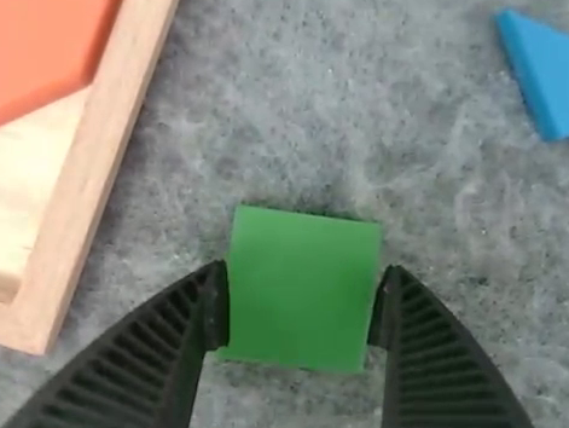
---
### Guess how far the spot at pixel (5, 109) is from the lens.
12.3 cm

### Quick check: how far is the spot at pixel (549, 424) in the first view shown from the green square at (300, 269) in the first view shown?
8.1 cm

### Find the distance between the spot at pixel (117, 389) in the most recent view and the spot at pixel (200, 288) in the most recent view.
3.0 cm

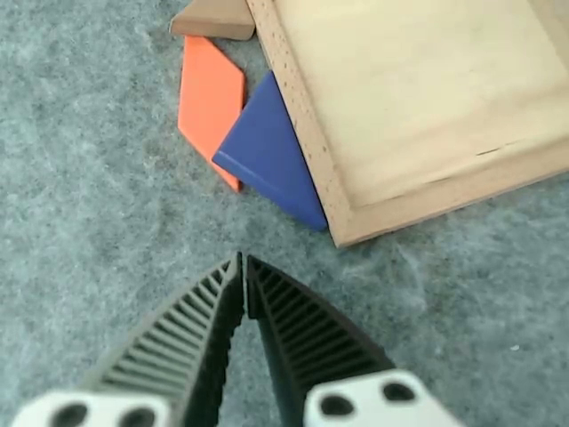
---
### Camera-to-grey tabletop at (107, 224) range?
14.2 cm

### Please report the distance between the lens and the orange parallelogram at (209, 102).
14.9 cm

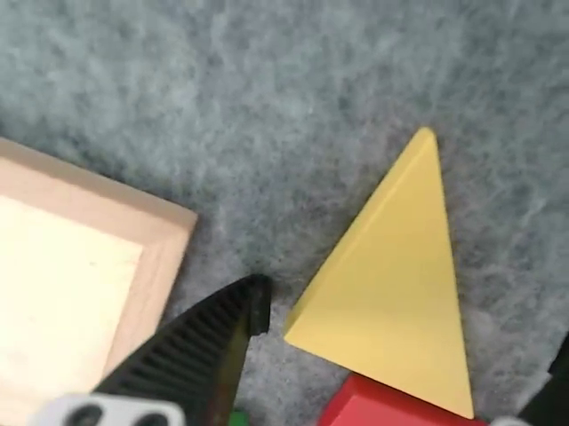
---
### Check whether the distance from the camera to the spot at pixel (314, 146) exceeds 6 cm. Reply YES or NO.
YES

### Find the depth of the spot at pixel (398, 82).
9.5 cm

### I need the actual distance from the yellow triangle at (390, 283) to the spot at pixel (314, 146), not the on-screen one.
4.2 cm

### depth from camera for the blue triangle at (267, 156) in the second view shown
13.6 cm

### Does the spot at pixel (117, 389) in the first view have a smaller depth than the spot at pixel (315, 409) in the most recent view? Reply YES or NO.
YES

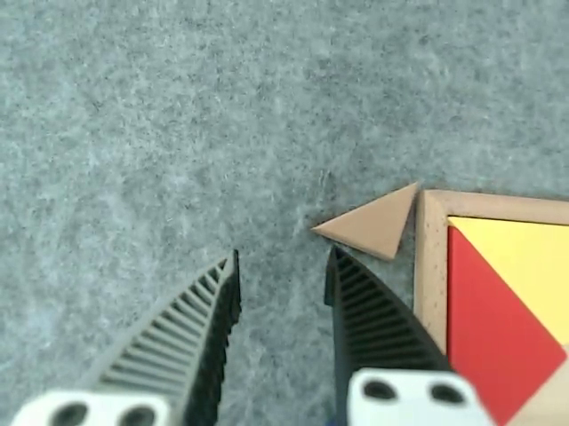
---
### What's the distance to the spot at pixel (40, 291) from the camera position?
14.3 cm

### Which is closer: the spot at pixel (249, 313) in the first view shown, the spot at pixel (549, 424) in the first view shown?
the spot at pixel (249, 313) in the first view shown

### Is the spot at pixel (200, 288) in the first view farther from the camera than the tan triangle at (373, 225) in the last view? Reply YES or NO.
NO

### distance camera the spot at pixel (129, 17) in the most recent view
16.0 cm

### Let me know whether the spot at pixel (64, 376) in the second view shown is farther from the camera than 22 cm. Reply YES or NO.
NO

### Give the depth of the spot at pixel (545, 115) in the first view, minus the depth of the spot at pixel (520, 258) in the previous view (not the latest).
2.4 cm

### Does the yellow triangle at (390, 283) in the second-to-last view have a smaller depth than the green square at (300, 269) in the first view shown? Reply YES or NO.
YES

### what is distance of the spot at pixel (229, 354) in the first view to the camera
13.0 cm

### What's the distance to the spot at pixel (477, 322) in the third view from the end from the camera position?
13.2 cm

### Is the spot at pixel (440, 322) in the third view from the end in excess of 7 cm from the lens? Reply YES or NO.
YES

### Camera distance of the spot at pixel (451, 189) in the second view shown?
13.5 cm

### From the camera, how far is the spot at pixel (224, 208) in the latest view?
15.4 cm

